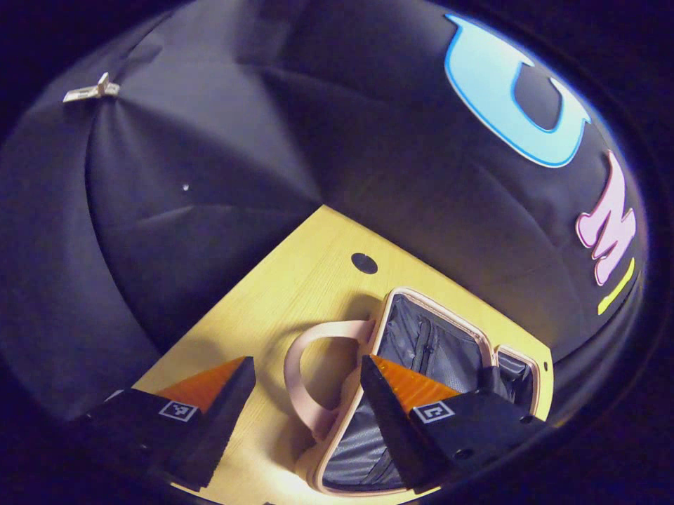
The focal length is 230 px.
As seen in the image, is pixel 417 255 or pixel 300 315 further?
pixel 417 255

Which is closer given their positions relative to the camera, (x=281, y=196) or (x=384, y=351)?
(x=384, y=351)

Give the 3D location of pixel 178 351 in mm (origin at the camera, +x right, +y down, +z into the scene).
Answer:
(-155, 114, 164)

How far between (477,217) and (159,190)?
0.592 meters

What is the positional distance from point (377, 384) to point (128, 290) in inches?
16.96

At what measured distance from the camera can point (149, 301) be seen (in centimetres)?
29.2

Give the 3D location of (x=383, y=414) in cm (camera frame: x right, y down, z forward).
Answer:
(2.7, 9.2, 8.4)

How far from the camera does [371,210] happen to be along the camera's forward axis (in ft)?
1.473

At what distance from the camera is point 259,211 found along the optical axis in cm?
46.0

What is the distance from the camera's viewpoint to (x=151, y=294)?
300mm

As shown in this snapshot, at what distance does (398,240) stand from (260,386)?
0.412 metres

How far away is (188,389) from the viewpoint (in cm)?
7.5

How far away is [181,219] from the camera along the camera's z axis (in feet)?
1.216

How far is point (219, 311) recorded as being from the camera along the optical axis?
0.223 metres

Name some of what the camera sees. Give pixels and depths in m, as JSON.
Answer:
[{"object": "handle", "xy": [291, 368], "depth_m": 0.172}]

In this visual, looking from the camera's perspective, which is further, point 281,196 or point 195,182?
point 281,196

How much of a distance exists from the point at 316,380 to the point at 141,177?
1.411ft

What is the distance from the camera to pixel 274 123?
33.3cm
